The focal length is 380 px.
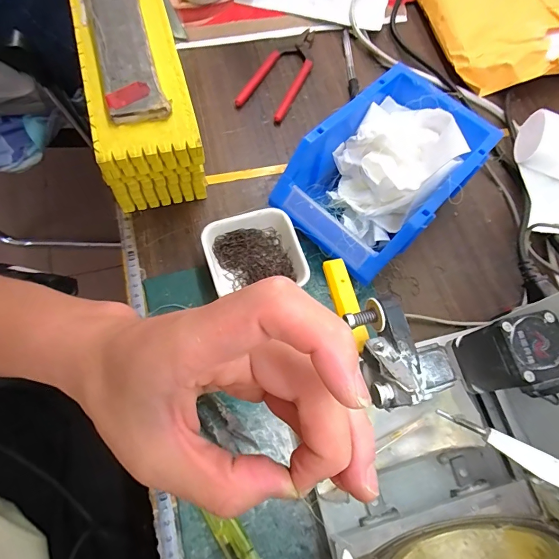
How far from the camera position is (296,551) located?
278 mm

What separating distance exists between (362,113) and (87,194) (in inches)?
44.50

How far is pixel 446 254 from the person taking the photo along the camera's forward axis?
1.252 ft

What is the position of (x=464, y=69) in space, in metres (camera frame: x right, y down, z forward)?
(0.222, -0.251, 0.452)

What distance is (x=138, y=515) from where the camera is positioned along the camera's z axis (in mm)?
366

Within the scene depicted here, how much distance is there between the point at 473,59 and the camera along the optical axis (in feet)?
1.468

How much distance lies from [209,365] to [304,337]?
38 millimetres

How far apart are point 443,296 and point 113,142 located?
321 mm

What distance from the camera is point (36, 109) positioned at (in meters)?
0.614

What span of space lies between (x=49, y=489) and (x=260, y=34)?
54.6 centimetres

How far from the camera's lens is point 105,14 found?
0.325 meters

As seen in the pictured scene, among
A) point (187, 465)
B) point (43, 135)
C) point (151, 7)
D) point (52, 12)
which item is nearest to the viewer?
point (187, 465)

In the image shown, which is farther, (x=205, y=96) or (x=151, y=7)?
(x=205, y=96)

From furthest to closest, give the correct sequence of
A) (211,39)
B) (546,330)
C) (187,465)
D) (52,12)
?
(52,12) > (211,39) > (546,330) > (187,465)

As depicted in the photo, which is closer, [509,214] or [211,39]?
[509,214]

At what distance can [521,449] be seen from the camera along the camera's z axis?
0.511ft

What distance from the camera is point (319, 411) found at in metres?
0.142

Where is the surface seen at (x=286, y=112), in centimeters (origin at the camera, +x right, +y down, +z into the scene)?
(0.8, -18.8, 42.6)

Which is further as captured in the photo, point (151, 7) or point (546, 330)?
point (151, 7)

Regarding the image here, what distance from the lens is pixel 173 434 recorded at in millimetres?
151

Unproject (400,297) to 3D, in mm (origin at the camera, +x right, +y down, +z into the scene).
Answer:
(116, 17, 362)

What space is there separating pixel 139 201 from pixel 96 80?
102 mm
